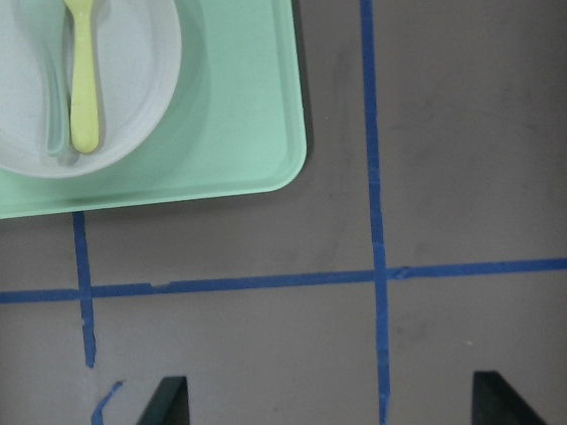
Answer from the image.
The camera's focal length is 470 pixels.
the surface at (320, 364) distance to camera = 392 mm
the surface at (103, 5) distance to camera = 368 mm
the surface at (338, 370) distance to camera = 392 mm
